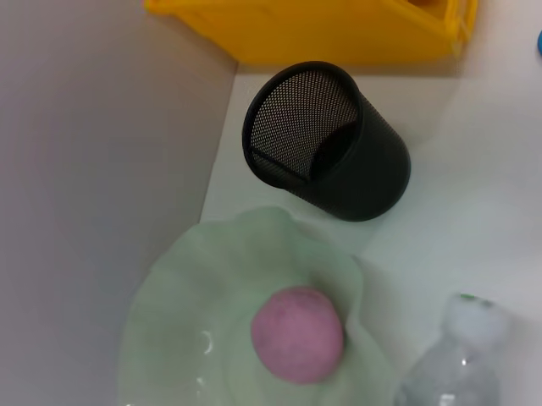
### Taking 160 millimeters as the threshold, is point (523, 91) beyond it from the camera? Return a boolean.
True

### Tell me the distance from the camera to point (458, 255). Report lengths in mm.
347

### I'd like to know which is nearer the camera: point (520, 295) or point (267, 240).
point (520, 295)

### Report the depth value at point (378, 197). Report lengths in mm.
354

